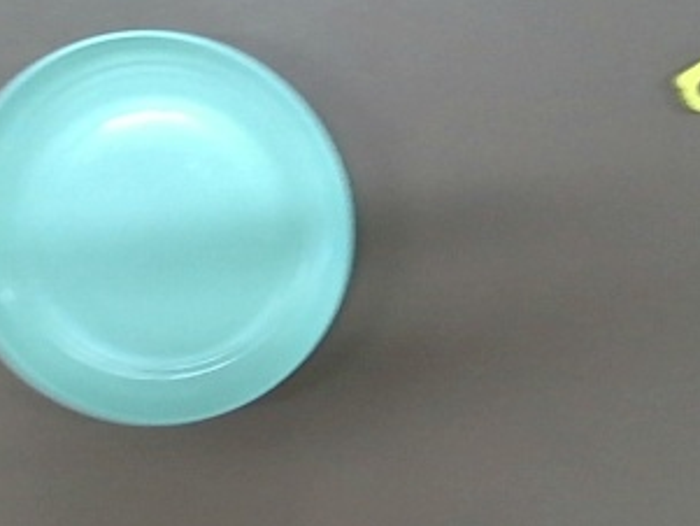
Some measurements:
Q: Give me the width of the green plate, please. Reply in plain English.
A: Edge to edge, the green plate spans 19.9 centimeters.
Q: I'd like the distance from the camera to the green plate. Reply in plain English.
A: The estimated depth of the green plate from the camera is 46.4 centimeters.
